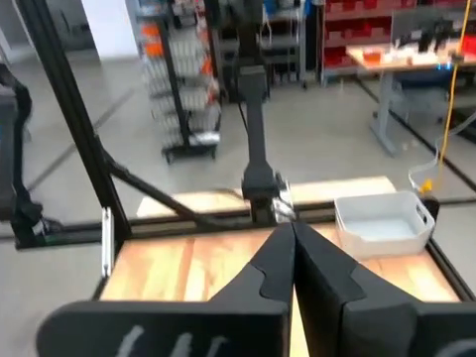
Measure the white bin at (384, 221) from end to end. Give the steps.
True size ≈ 20.0 cm
Opposite edges: (337, 230), (434, 220)
Size in the image = √((434 − 337)² + (230 − 220)²) = 98 px
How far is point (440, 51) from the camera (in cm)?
234.1
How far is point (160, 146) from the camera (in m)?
2.930
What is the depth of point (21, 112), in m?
0.697
